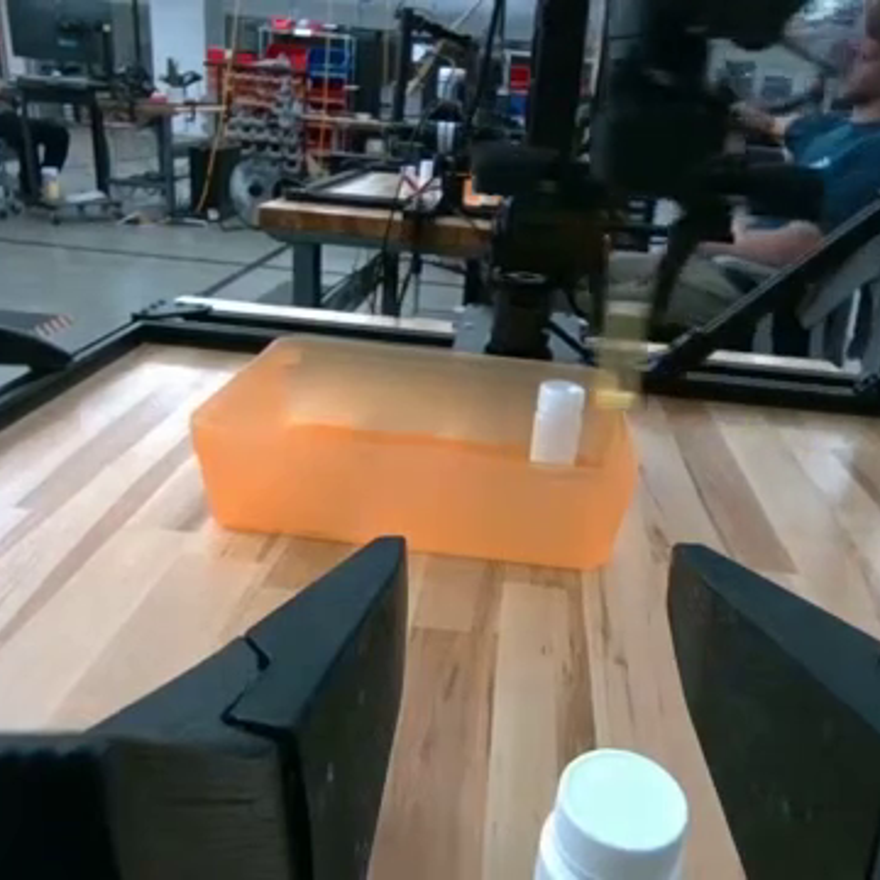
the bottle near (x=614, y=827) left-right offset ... Right by 2.6 centimetres.
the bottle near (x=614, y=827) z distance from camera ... 21.1 centimetres.
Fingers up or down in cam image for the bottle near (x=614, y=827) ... Down.
